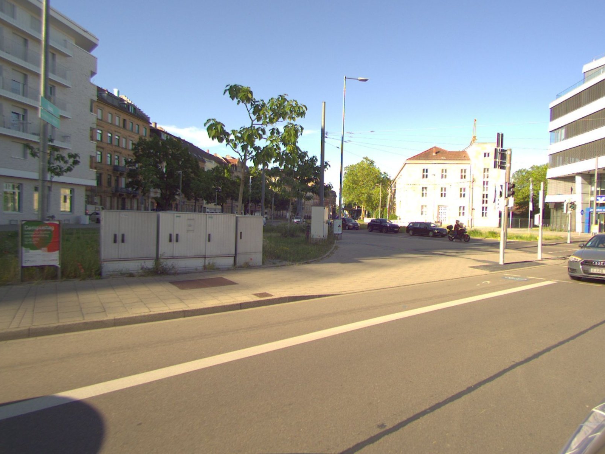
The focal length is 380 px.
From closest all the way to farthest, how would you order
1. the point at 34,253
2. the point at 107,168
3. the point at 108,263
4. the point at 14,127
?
the point at 34,253, the point at 108,263, the point at 14,127, the point at 107,168

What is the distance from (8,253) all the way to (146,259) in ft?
9.09

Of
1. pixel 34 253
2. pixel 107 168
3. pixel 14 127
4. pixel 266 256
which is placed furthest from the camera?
pixel 107 168

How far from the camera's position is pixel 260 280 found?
27.7 ft

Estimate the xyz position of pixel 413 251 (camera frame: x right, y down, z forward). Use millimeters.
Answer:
(4938, 1037, 16744)

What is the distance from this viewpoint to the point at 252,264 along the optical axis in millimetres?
10305

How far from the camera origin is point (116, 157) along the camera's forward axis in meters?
65.6

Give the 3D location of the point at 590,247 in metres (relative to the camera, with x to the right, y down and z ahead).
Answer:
(8.26, 0.57, 10.75)

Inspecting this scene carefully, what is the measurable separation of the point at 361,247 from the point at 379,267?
5.76 m

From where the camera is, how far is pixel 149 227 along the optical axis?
8.76 m

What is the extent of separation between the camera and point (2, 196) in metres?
29.7

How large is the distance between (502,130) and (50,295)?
25.2 meters

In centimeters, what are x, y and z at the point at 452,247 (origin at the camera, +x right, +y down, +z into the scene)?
(789, 105, 1978)

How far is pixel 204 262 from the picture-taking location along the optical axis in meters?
9.60

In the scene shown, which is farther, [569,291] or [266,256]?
[266,256]

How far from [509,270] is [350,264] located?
5438 mm

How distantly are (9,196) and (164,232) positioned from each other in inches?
1257

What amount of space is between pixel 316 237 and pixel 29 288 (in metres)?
12.6

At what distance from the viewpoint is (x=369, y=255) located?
14.1 metres

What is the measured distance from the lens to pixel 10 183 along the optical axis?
1206 inches

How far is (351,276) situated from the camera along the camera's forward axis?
9.71m

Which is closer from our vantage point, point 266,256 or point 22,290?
point 22,290

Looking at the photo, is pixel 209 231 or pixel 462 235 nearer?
pixel 209 231
